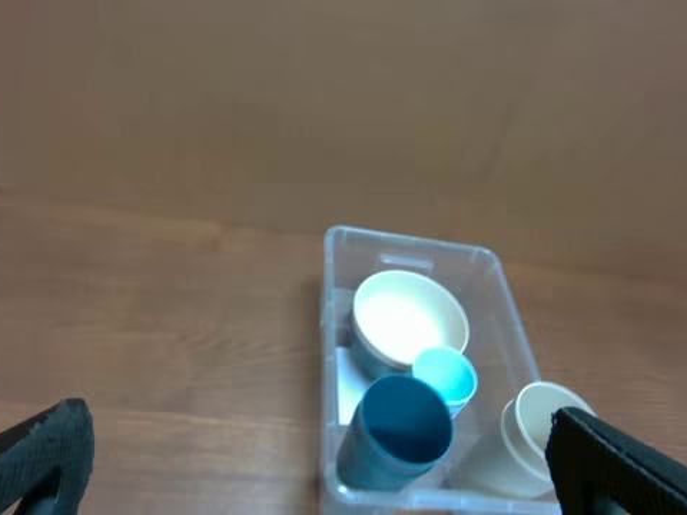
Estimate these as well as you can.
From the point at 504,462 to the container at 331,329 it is 237 millimeters.
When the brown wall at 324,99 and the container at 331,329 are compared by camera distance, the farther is the brown wall.
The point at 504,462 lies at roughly 481 millimeters from the camera.
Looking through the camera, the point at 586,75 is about 682 millimeters away.
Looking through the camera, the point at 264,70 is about 647 millimeters away.
